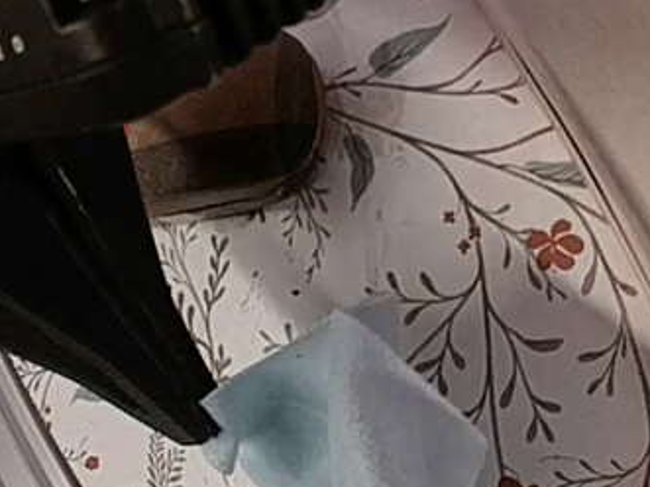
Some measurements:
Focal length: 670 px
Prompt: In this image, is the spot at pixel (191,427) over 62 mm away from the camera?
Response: Yes

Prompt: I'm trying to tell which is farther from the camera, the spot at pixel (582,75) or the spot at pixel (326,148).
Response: spot at pixel (326,148)

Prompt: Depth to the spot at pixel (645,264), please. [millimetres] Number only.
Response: 150

